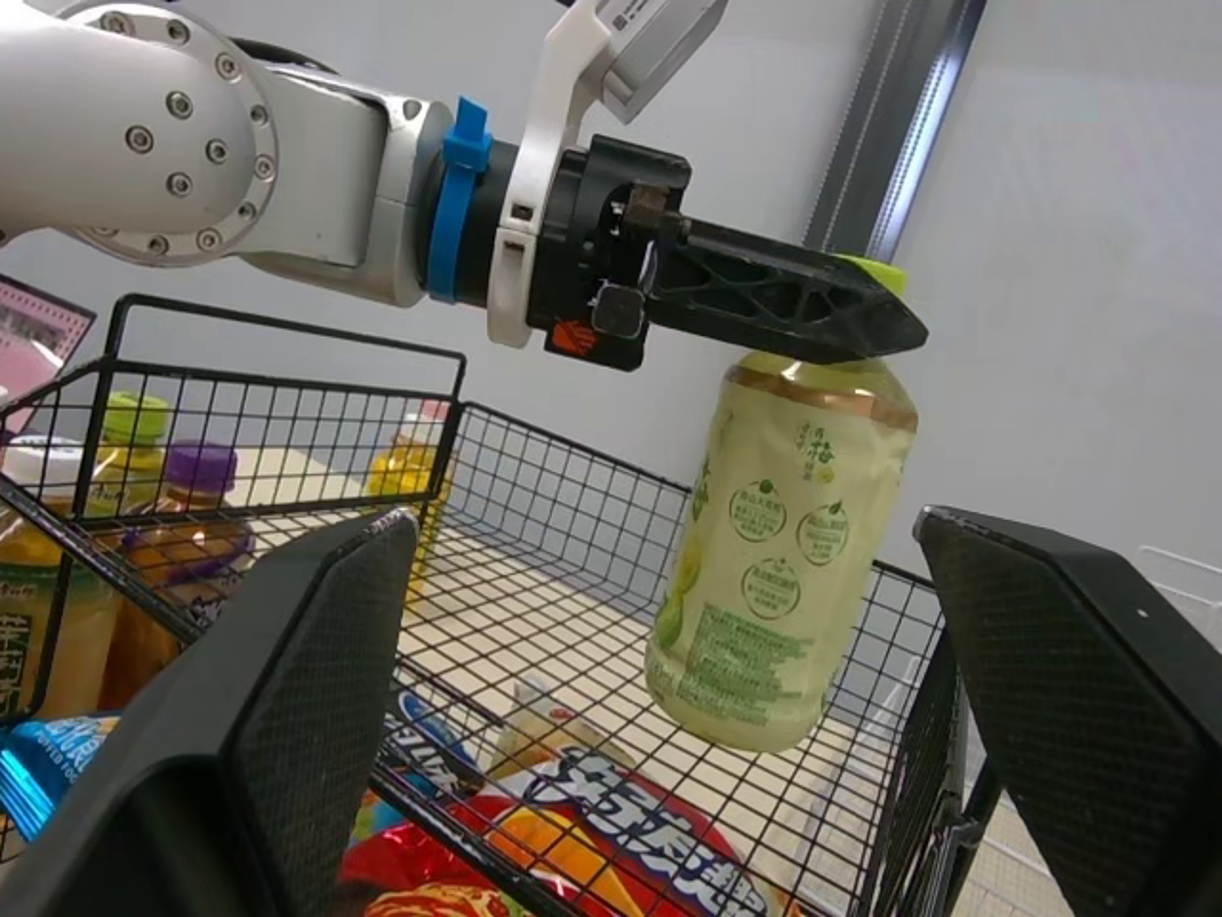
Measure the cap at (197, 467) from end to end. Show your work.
Real size ≈ 3.0 cm
Opposite edges: (167, 467), (235, 467)
Size in the image = 235 - 167 = 68 px
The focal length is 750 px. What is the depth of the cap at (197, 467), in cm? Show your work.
Depth = focal length × real size / size in the image = 750 × 3.0 / 68 = 33.1 cm
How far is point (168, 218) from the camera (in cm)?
19.2
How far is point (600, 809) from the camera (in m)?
0.262
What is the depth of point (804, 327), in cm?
20.7
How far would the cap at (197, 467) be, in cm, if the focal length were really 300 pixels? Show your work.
Depth = focal length × real size / size in the image = 300 × 3.0 / 68 = 13.2 cm
